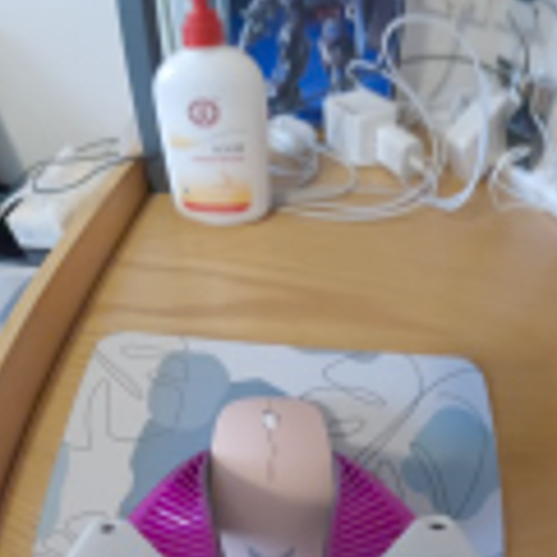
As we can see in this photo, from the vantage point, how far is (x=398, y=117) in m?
0.425

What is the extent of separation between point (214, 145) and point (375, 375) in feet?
0.647

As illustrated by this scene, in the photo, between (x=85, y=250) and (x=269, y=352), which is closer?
(x=269, y=352)

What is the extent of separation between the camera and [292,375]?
0.245 meters

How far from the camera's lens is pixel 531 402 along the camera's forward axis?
0.225 metres

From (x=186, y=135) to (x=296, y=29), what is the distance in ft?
0.690

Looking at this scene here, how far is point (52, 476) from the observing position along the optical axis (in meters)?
0.195

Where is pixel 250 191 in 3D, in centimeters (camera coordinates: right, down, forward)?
(-2.2, -7.1, 32.2)

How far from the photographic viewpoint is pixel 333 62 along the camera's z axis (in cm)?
40.1

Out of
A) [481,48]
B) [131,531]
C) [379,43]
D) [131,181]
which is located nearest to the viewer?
[131,531]

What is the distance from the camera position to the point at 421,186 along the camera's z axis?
37.1 centimetres

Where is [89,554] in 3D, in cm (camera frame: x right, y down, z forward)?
(-4.6, 6.7, 7.3)

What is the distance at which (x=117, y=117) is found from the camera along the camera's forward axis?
0.571 meters

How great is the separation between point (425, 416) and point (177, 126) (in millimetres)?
261

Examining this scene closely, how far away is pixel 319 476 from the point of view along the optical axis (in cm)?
12.8

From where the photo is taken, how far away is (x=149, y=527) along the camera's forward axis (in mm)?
90

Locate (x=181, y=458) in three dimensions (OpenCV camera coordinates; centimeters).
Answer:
(-5.4, 10.1, 20.8)

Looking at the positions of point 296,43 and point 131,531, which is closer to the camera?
point 131,531

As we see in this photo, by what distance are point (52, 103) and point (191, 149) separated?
451 mm

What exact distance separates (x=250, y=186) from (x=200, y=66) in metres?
0.107

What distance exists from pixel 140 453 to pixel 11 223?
417 millimetres

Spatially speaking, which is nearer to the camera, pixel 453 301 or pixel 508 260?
pixel 453 301

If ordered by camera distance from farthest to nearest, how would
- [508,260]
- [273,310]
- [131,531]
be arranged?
[508,260]
[273,310]
[131,531]
